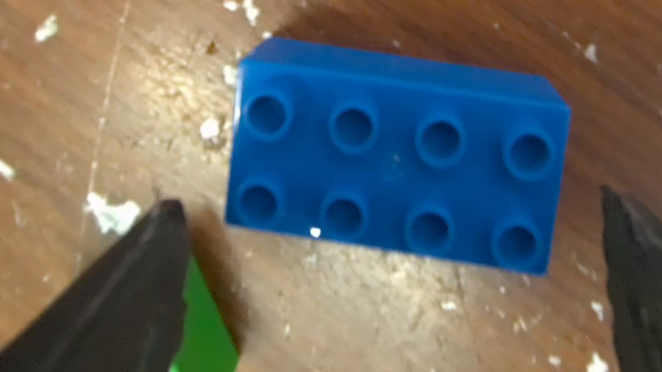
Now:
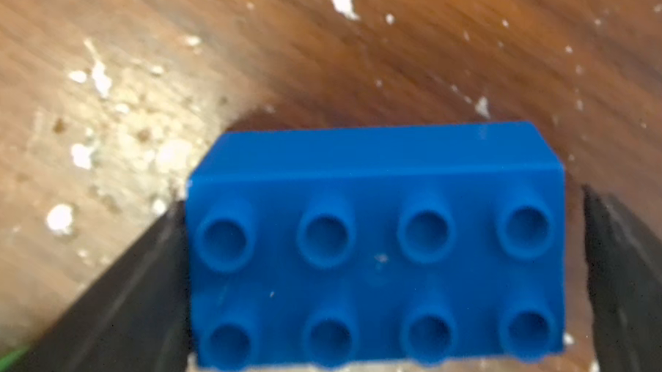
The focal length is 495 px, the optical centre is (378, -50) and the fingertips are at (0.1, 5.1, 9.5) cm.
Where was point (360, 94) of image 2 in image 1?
[478, 34]
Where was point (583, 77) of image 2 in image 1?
out of view
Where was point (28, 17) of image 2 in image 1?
out of view
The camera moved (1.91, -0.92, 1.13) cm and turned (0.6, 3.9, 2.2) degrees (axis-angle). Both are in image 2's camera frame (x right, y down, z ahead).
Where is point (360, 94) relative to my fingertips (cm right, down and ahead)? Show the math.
In image 1: (478, 34)
Lens distortion: small
Without the rotation = (478, 34) rotated by (-0.6, -3.9, -2.2) degrees = (447, 35)
Parallax in x = 447 − 360 = 87 px
Pixels from centre = 447 − 378 = 69 px
Depth = (focal length × move right − pixels from centre × move ahead) ÷ parallax = (495 × 1.91 − 69 × 1.13) ÷ 87 = (945.45 − 77.97) ÷ 87 = 867.48 ÷ 87 = 10.0 cm
Right of the camera ≈ -0.4 cm
Down from the camera ≈ 2.7 cm
Offset = (right, down, depth) − fingertips = (-0.4, 2.7, 10.0) − (0.1, 5.1, 9.5) = (-0.5, -2.4, 0.5) cm
Between the fingers? no
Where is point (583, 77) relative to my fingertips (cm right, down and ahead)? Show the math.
In image 1: out of view, so can't triangulate
Estimated depth ≈ 10.1 cm
Right of the camera ≈ 4.2 cm
Down from the camera ≈ 2.4 cm
Offset = (right, down, depth) − fingertips = (4.2, 2.4, 10.1) − (0.1, 5.1, 9.5) = (4.1, -2.7, 0.6) cm
Between the fingers? no
